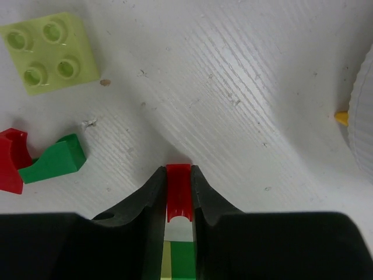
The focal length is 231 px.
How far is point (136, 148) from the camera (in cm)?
14.6
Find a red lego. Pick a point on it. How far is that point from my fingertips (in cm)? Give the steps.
Where the fingertips would meet: pixel (179, 171), depth ≈ 14.9 cm
Red lego: pixel (178, 201), depth ≈ 14.3 cm
Forward = object depth - fingertip depth = 14.3 - 14.9 = -0.6 cm
Right of the fingertips ≈ -0.1 cm
Down from the fingertips ≈ 1.8 cm
Total distance = √(forward² + right² + down²) = √((-0.6)² + (-0.1)² + 1.8²) = 1.9 cm
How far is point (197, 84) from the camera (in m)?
0.14
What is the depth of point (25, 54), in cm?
10.6
